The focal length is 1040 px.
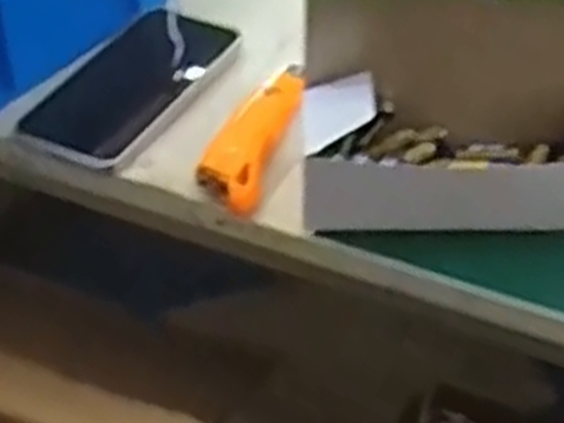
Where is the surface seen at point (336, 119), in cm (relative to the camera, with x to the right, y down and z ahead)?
(2.8, -4.8, 54.6)

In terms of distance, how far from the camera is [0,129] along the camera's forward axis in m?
0.649

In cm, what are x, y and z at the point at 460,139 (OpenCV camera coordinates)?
(10.2, -4.1, 59.8)

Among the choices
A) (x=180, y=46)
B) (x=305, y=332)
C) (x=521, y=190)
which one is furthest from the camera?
(x=305, y=332)

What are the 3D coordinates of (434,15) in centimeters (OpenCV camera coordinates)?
(8.2, -10.6, 56.6)

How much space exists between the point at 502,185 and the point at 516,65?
0.234 ft

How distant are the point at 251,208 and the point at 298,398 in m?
0.951

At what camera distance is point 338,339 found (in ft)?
4.885

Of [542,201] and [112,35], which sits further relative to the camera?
[112,35]

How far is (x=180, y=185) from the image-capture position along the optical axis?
600mm

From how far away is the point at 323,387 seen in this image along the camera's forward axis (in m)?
1.489

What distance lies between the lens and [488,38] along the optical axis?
571 millimetres

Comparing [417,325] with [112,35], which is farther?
[417,325]

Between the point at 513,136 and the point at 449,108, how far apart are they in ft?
0.131

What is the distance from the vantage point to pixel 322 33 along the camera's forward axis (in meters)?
0.566

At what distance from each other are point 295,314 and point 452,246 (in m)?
0.926

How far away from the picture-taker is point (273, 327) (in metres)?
1.486

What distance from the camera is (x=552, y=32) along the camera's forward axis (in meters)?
0.566

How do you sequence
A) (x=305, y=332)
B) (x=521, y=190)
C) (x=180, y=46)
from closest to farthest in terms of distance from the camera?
(x=521, y=190) < (x=180, y=46) < (x=305, y=332)

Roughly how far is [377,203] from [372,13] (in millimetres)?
103

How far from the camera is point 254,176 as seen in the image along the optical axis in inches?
22.85

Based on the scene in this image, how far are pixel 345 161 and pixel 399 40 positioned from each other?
79mm

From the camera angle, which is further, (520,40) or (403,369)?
(403,369)
